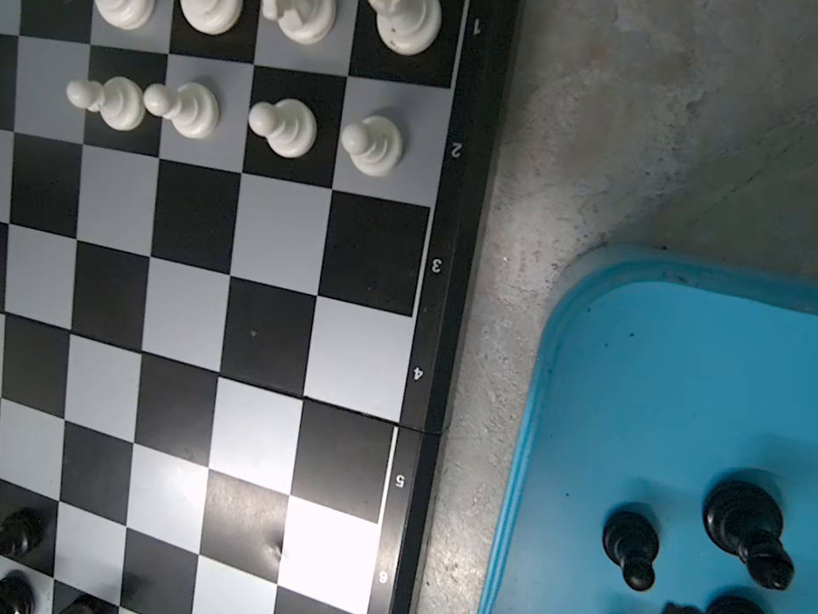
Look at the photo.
- From the camera's view, which way should the white pawn near <186, 107> be slid if it is meant to get closer to the black pawn near <744, 515> sideways: right or left?
- Right.
- Sweeping your eyes across this photo in one direction, from which side, right or left, should you start so that the black pawn near <744, 515> is seen before the white pawn near <186, 107>?
- Right.
